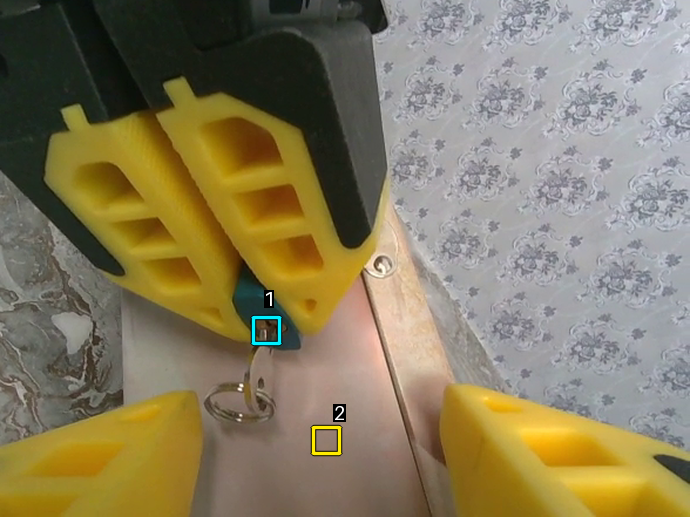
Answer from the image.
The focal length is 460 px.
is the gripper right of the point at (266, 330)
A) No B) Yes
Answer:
B
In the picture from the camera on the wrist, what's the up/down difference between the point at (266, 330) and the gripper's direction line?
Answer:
up 1 centimeter
